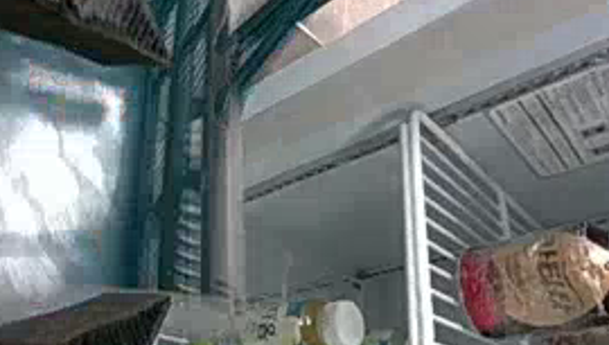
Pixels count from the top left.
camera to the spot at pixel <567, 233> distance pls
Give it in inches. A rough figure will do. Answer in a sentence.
The spot at pixel <567, 233> appears at a camera distance of 12 inches.

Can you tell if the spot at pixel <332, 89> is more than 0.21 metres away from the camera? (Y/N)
Y

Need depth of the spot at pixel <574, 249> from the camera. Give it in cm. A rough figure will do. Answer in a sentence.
The z-distance from the camera to the spot at pixel <574, 249> is 29 centimetres.

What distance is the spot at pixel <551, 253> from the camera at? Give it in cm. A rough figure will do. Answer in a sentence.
The spot at pixel <551, 253> has a depth from the camera of 29 centimetres.

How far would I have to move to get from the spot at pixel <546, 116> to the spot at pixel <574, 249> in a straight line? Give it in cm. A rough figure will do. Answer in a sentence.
The 3D distance between the spot at pixel <546, 116> and the spot at pixel <574, 249> comes to 14 centimetres.

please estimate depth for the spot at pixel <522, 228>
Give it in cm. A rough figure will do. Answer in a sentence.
Seen from the camera, the spot at pixel <522, 228> lies at a depth of 52 centimetres.

